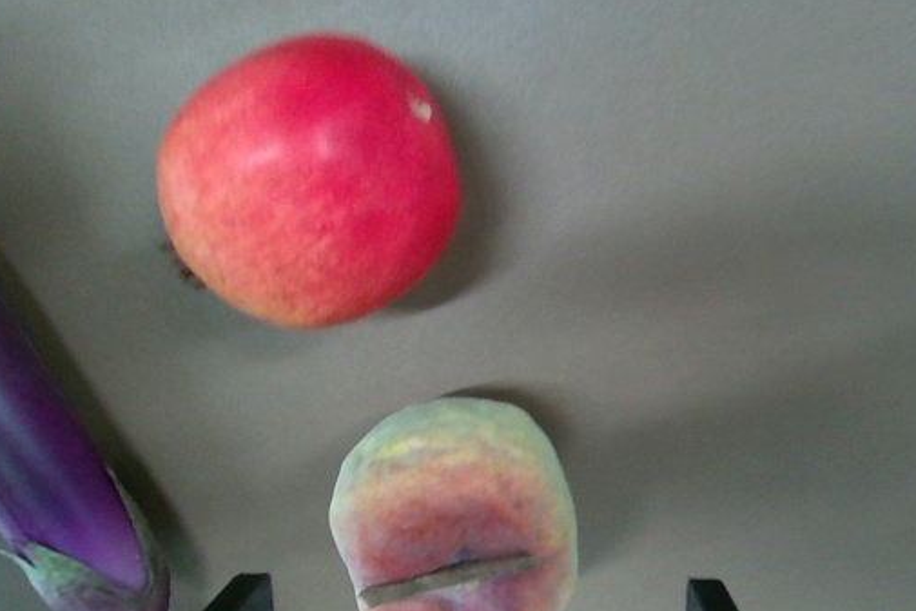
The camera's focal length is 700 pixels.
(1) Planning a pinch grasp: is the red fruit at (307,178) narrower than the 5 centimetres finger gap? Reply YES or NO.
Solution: NO.
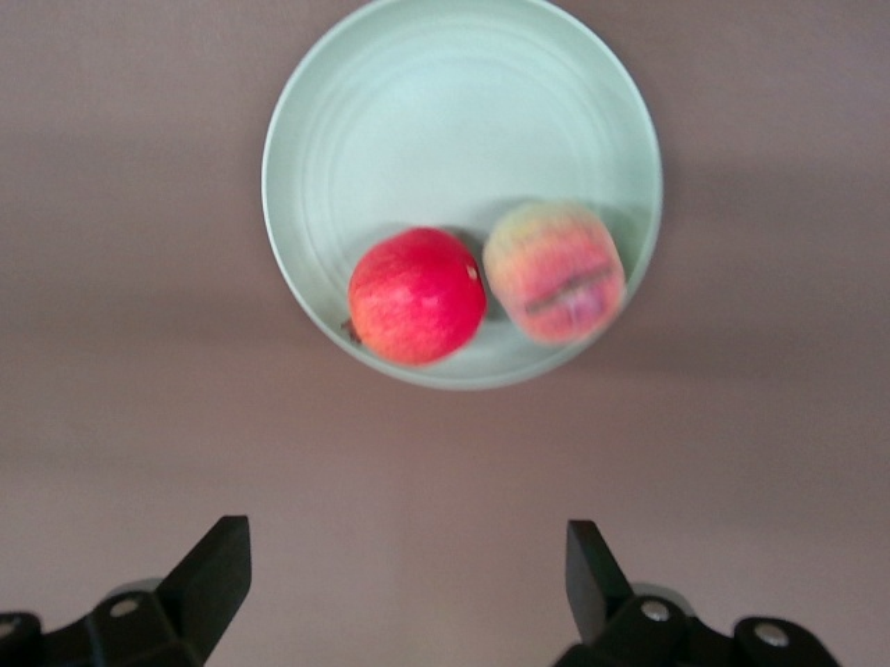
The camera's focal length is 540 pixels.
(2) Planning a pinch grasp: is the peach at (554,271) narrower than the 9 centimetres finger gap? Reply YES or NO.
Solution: YES.
